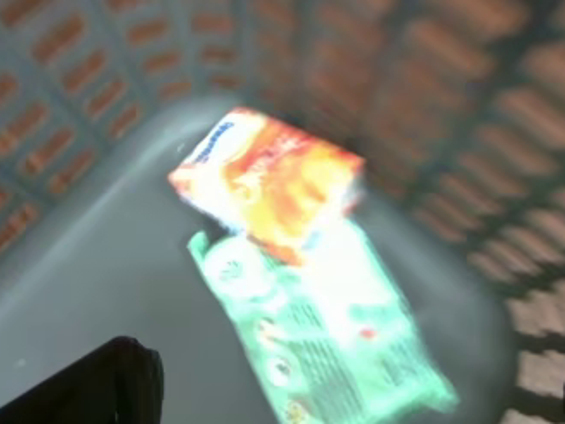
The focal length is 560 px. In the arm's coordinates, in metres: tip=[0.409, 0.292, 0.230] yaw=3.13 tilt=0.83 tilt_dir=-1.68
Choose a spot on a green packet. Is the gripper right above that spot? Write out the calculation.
Green packet: pixel (347, 373)
Spot straight below the gripper: (317, 381)
Offset right in the image ≈ 0.013 m
Offset up in the image ≈ 0.004 m
Image right, in the arm's axes = (cos(yaw), sin(yaw)) = (cos(3.13), sin(3.13)) = (-1.000, 0.012)
Image up, in the arm's axes = (-sin(yaw), cos(yaw)) = (-0.012, -1.000)
Move = offset right × image right + offset up × image up = 0.013 × (-1.000, 0.012) + 0.004 × (-0.012, -1.000) = (-0.013, -0.004) m
Target = tip + move = (0.409, 0.292) + (-0.013, -0.004) = (0.396, 0.288) m
Length of the move = √((-0.013)² + (-0.004)²) = 0.014 m
Lined up (within 0.02 m)? 0.014 < 0.02, so yes
